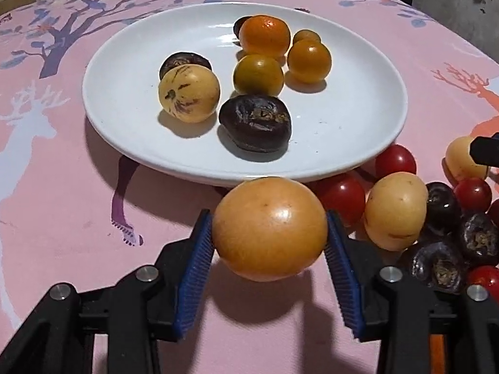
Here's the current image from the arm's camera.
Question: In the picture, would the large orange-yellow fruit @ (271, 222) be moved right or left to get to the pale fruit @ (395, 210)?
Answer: Right

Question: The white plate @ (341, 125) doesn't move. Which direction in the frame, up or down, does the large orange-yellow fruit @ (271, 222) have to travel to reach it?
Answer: Up

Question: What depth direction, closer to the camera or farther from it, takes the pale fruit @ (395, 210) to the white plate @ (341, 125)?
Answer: Farther

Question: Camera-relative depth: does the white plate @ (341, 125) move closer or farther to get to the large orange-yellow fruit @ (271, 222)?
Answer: Closer

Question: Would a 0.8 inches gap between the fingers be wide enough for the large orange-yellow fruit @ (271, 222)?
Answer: No

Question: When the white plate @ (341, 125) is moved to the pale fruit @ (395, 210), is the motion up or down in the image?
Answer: Down

